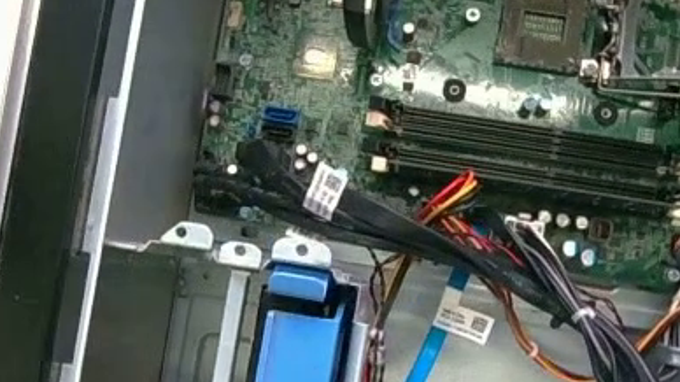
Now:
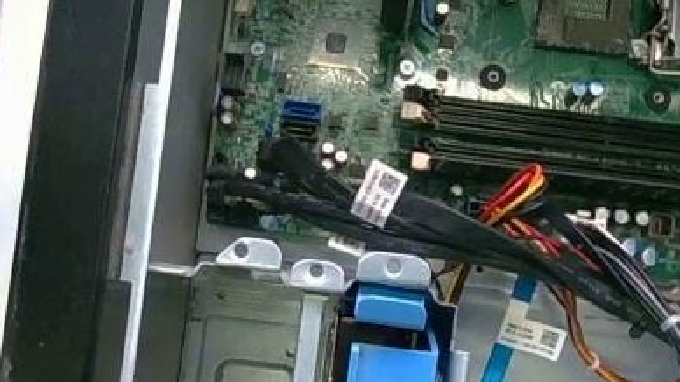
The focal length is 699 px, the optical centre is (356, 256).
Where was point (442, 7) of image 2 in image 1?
[408, 27]
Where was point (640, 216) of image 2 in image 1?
[580, 220]
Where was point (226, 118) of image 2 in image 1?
[214, 120]
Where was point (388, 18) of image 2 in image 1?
[355, 37]
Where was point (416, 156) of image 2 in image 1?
[375, 160]
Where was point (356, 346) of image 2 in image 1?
[271, 312]
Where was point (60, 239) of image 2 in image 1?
[34, 216]
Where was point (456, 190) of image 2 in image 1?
[413, 191]
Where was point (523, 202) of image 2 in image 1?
[454, 203]
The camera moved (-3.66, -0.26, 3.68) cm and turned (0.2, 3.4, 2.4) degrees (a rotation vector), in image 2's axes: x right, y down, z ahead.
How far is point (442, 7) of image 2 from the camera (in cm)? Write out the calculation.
Match in image 1: (408, 27)
Lens distortion: small
Without the rotation = (408, 27) rotated by (-0.2, -3.4, -2.4) degrees = (357, 29)
Shift in x = 357 - 442 = -85 px
Pixels from centre = 357 - 356 = 1 px
Depth = (focal length * move right - pixels from centre * move ahead) / shift = (699 * (-3.66) - 1 * 3.68) / (-85) = (-2558.34 - 3.68) / (-85) = -2562.02 / (-85) = 30.1 cm
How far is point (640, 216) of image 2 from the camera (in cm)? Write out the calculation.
Match in image 1: (580, 220)
Lens distortion: small
Without the rotation = (580, 220) rotated by (-0.2, -3.4, -2.4) degrees = (533, 215)
Shift in x = 533 - 640 = -107 px
Pixels from centre = 533 - 356 = 177 px
Depth = (focal length * move right - pixels from centre * move ahead) / shift = (699 * (-3.66) - 177 * 3.68) / (-107) = (-2558.34 - 651.36) / (-107) = -3209.7 / (-107) = 30.0 cm
